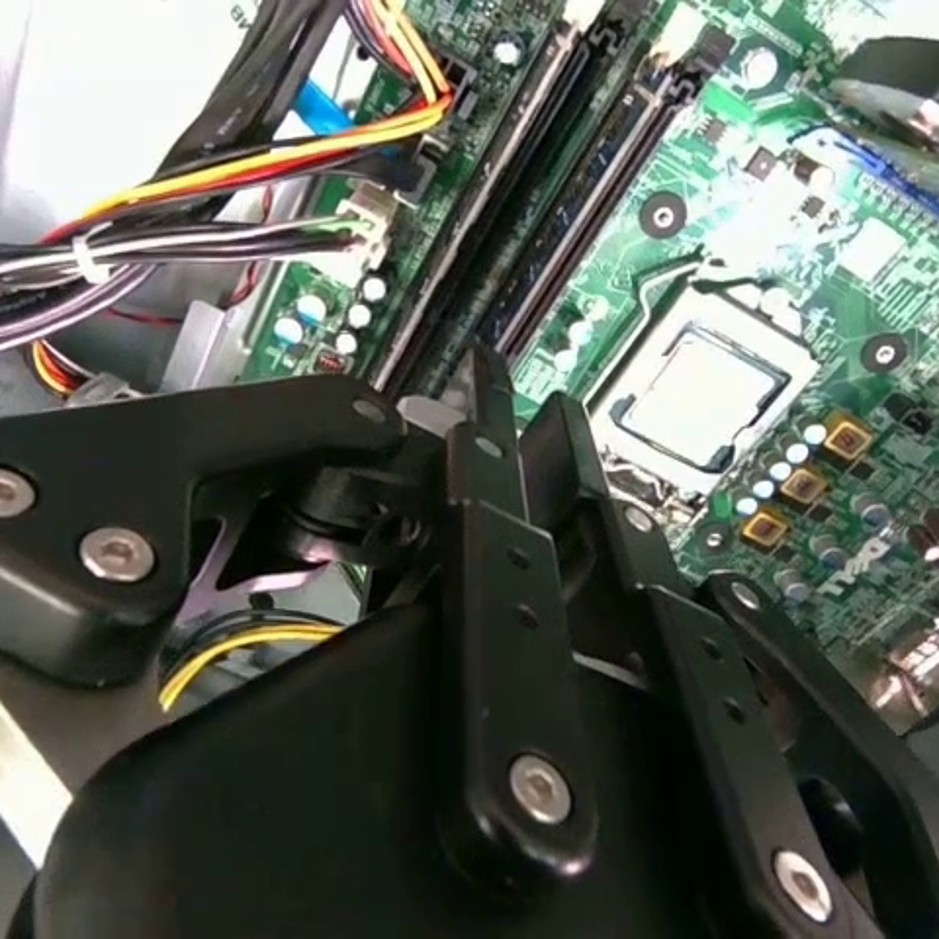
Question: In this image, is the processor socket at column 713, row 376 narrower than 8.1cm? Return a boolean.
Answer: True

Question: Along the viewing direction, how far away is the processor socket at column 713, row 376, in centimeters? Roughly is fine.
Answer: 22

